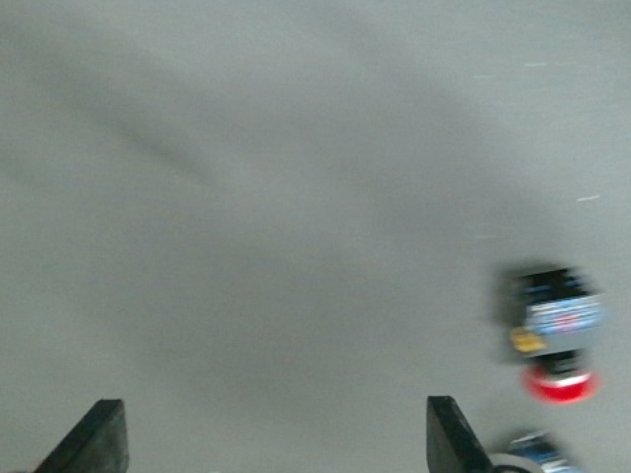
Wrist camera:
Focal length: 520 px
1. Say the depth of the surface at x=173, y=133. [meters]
The surface at x=173, y=133 sits about 0.264m away.
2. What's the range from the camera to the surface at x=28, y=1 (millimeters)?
It's roughly 234mm from the lens.
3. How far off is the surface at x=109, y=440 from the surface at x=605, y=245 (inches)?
The distance is about 10.9in.
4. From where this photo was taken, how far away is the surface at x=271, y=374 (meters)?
I'd say 0.345m.
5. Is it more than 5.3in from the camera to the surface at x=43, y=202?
yes
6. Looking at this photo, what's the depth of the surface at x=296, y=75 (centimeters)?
It's 25.0cm away.
